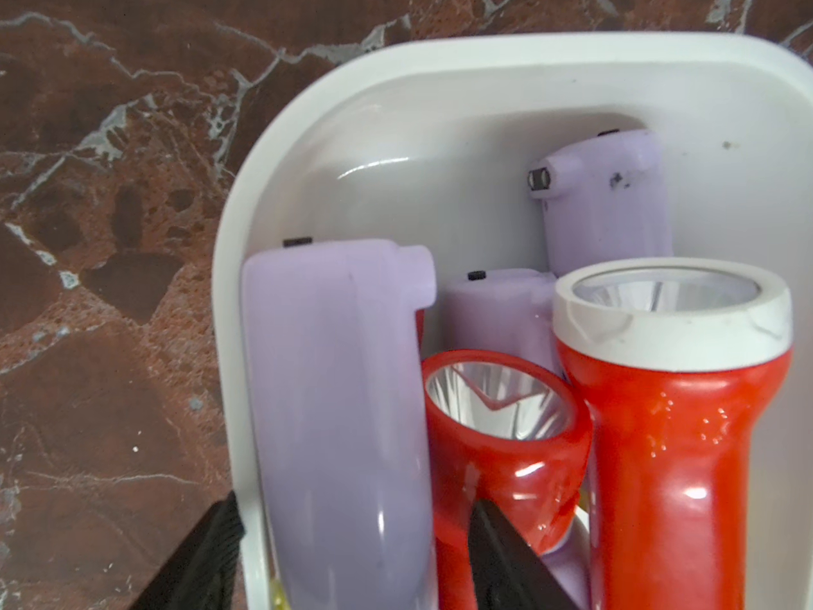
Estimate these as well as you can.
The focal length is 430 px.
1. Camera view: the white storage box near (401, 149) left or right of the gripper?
right
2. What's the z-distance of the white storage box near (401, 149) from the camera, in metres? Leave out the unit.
0.146
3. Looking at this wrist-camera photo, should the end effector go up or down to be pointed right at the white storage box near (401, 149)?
up
